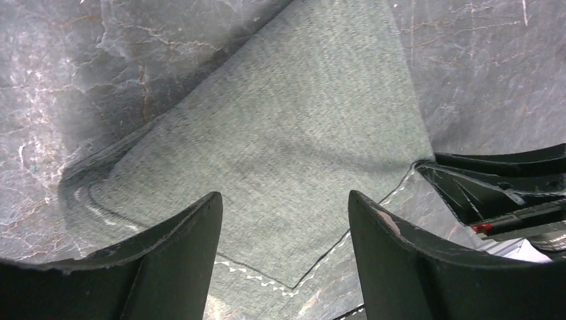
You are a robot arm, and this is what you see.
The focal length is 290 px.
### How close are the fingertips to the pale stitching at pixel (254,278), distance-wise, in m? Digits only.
0.149

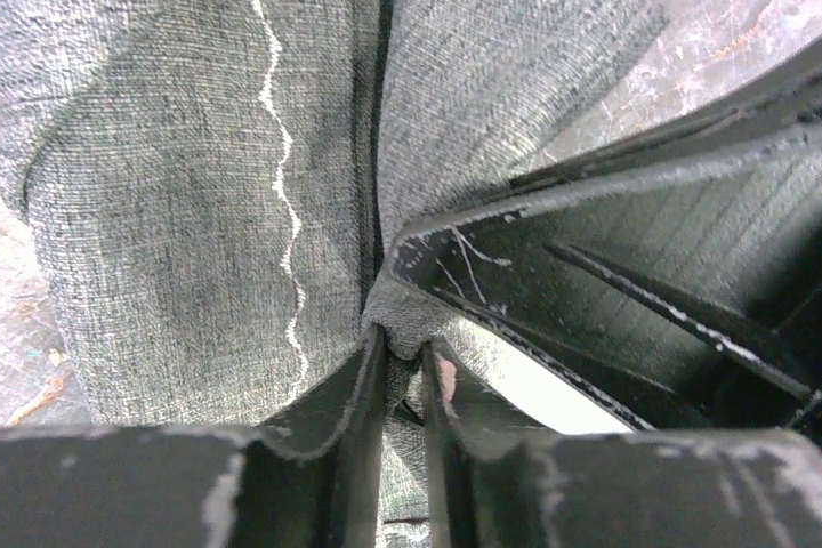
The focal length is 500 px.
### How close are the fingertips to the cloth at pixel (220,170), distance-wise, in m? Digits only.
0.069

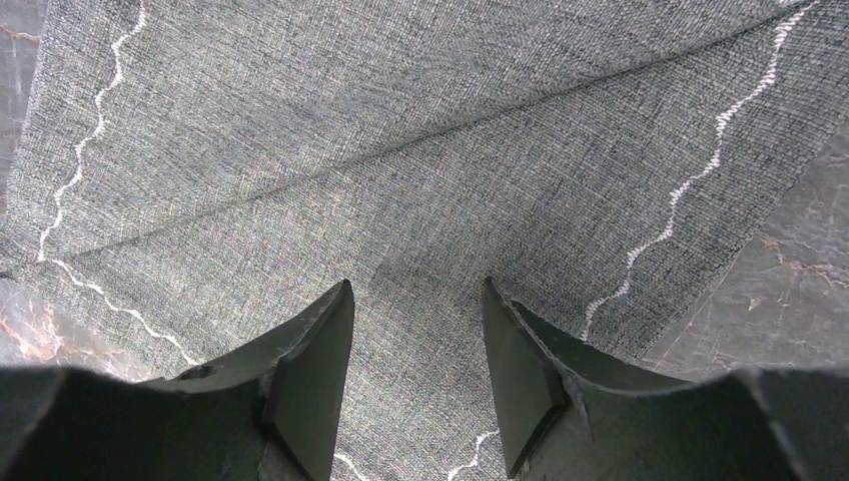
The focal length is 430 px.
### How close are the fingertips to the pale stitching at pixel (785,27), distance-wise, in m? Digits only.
0.128

